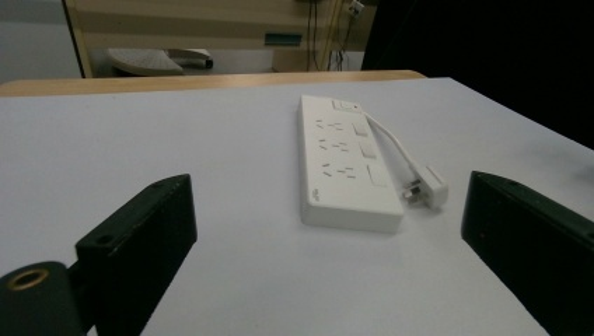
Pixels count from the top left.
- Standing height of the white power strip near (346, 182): 26 mm
